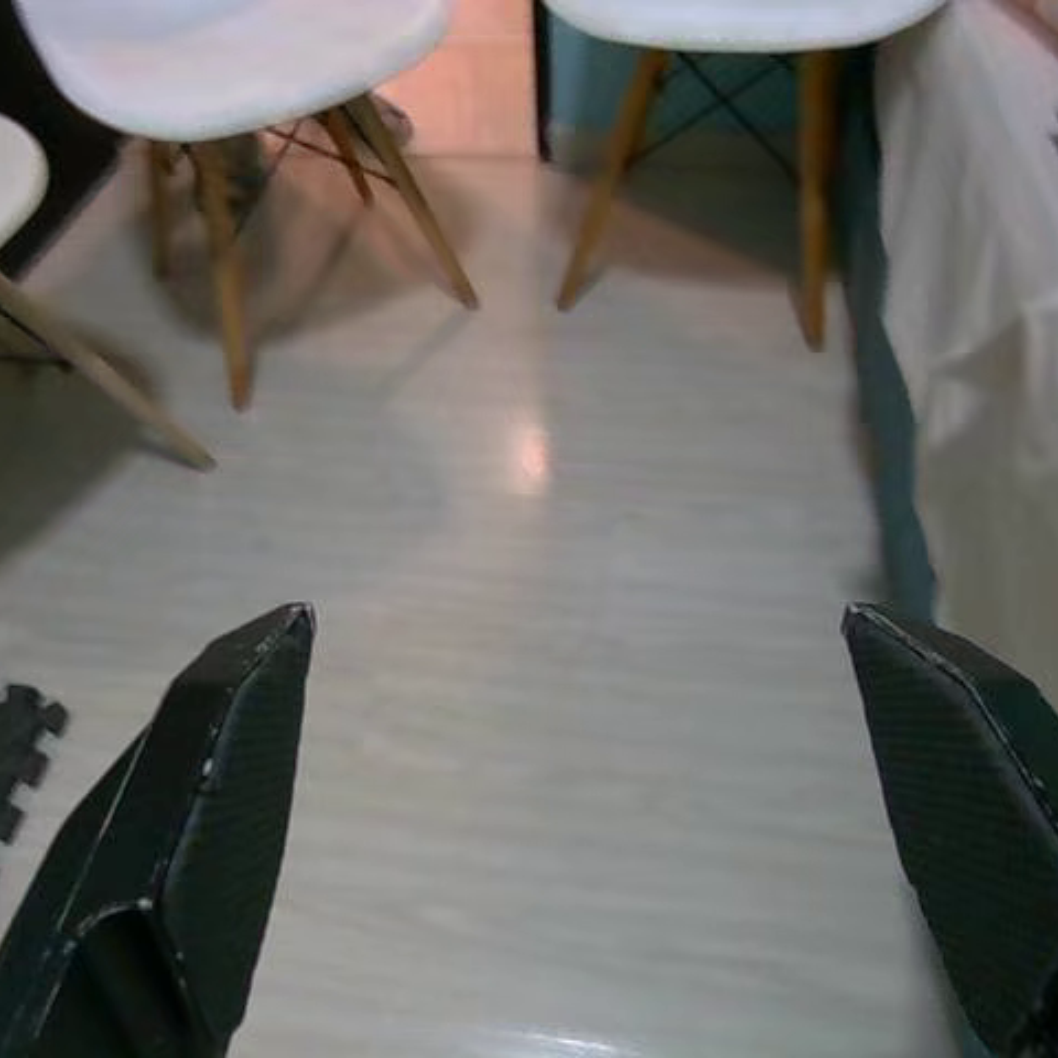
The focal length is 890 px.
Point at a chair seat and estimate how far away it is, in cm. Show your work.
Location: (179, 71)
Endpoints: (49, 71), (400, 71)
Size in pixels = 400 - 49 = 351 px
Physical size: about 35.3 cm
Distance = focal length * physical size / size in pixels = 890 * 35.3 / 351 = 89.5 cm
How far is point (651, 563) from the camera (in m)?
0.986
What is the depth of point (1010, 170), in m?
0.687
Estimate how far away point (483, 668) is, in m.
0.920
